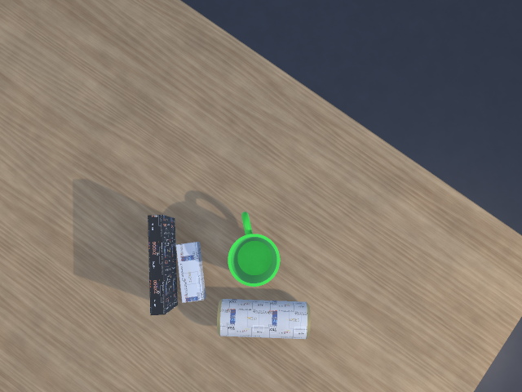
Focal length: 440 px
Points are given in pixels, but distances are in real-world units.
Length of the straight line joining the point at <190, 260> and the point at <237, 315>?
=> 10.7 centimetres
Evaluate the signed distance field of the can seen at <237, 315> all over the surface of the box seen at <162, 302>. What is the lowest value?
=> 6.6 centimetres
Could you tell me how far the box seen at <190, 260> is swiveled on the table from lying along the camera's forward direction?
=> 8°
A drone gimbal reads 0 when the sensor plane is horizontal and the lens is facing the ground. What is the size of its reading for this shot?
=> 6°
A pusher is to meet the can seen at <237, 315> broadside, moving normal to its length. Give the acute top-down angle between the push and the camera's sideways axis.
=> 88°
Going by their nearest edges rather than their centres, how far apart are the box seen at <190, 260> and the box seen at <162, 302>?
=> 0.6 centimetres
